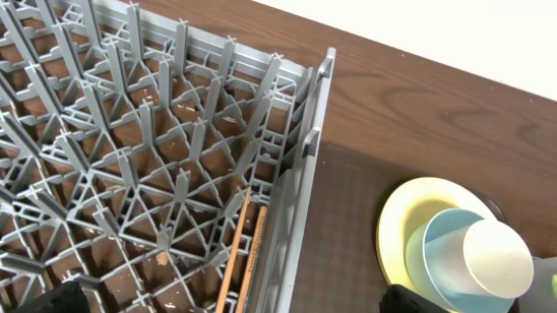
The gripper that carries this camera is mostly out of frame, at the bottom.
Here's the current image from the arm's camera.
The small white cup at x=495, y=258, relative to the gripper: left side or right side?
right
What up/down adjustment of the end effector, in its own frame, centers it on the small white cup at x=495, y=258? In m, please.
down 0.131 meters
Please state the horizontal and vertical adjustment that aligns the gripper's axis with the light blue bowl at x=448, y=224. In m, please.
right 0.242 meters; down 0.131 meters
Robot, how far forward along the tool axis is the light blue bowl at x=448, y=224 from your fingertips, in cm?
about 24.1 centimeters
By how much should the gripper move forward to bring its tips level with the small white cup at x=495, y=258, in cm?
about 18.0 centimeters
